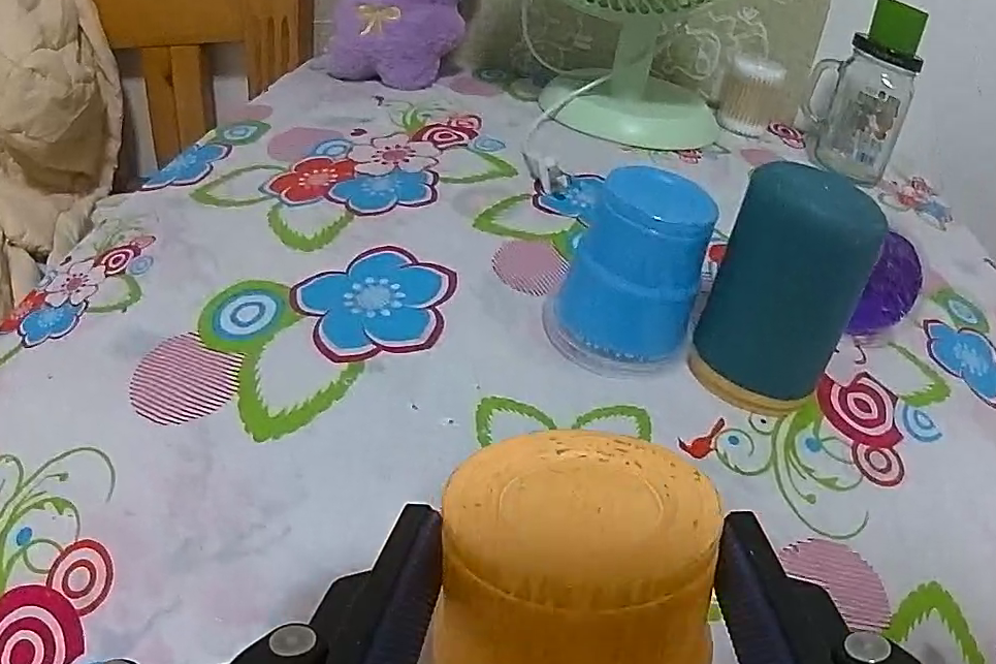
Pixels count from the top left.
**Question:** For this photo, is the green lid or the floral tablecloth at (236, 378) closer to the camera? Answer in a sentence.
**Answer:** Comparing the green lid and the floral tablecloth, the smaller distance from the camera belongs to the floral tablecloth.

**Question:** How wide is the blue cup at (634, 275), so I know how far to open the claw? Answer in a sentence.
**Answer:** The breadth of the blue cup at (634, 275) is about 0.060 m.

**Question:** Actual length of the blue cup at (634, 275), please. Answer in a sentence.
**Answer:** Lengthwise, the blue cup at (634, 275) comes in at around 0.098 m.

**Question:** Given the orange cup at (572, 626) and the blue cup at (634, 275), return the one farther from the camera. Answer in a sentence.
**Answer:** Measured from the camera, the farther of the orange cup at (572, 626) and the blue cup at (634, 275) is the blue cup.

**Question:** Checking: how far is the small toothpick container from my camera right now? Answer in a sentence.
**Answer:** From the lens, the small toothpick container is about 0.591 m away.

